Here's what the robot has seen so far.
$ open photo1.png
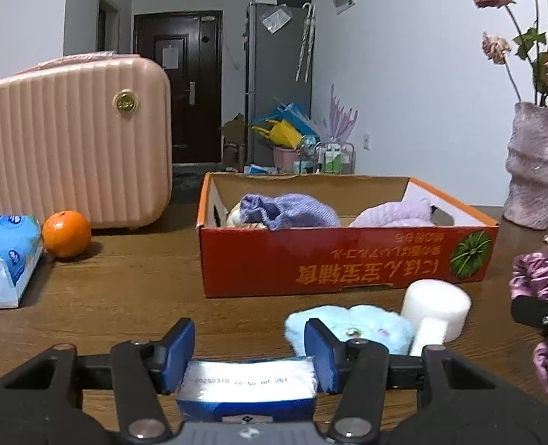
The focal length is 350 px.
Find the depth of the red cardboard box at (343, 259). 0.327 metres.
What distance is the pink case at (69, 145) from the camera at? 0.400 metres.
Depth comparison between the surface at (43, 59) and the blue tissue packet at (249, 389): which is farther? The surface at (43, 59).
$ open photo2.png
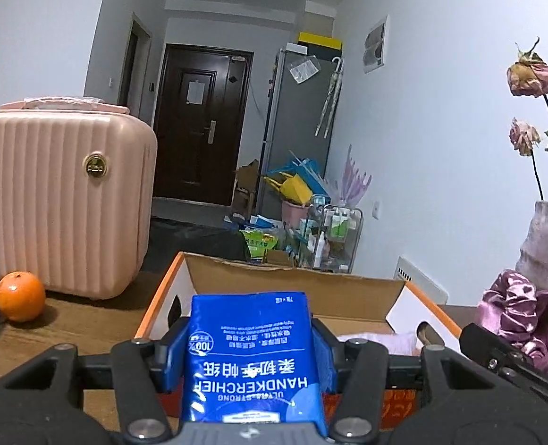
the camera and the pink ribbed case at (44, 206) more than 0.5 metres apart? No.
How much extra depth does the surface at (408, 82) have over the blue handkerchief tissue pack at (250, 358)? 1.514 metres.
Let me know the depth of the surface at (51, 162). 0.351 metres.
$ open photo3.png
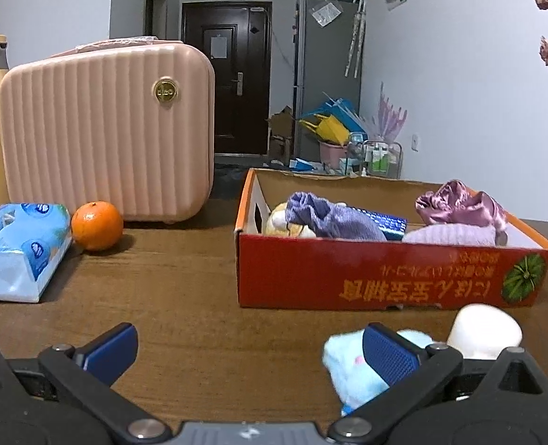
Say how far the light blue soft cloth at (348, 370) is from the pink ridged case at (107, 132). 0.381 metres.
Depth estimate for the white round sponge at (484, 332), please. 0.225 metres.
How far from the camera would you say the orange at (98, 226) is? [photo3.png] 0.364 metres.
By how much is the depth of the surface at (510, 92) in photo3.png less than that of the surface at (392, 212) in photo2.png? 0.741 metres.
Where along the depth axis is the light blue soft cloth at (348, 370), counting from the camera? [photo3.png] 0.193 metres.
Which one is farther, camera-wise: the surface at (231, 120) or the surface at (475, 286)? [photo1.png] The surface at (231, 120).
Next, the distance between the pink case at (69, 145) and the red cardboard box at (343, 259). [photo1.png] 0.366 metres.
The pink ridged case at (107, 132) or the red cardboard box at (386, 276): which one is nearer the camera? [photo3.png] The red cardboard box.
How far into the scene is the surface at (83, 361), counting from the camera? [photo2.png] 0.088 metres.
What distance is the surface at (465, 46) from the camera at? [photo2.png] 1.122 metres.
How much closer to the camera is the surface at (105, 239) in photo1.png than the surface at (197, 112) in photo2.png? 4.111 metres.
